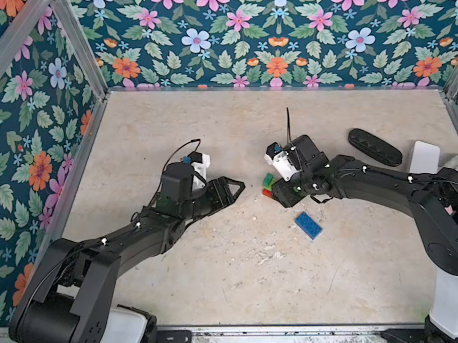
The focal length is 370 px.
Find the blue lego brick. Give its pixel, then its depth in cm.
(311, 228), 90.4 cm
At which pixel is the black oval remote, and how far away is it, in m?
(362, 140), 1.058 m
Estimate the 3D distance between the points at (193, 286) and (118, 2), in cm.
76.9
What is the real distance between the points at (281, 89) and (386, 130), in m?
0.371
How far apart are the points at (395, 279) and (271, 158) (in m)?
0.400
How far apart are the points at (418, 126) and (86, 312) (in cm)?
101.1
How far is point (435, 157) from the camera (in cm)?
99.3
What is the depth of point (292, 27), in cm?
108.1
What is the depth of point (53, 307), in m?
0.442
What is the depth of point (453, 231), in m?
0.503
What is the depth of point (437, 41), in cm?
112.4
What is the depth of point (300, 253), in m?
0.883
